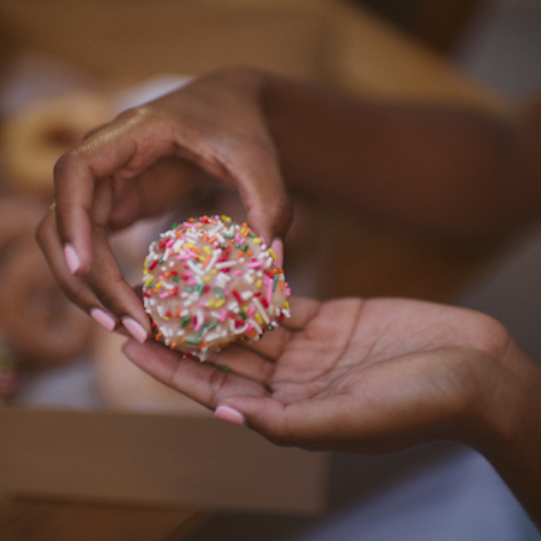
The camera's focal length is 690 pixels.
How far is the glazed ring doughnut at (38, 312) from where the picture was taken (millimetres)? about 397 mm
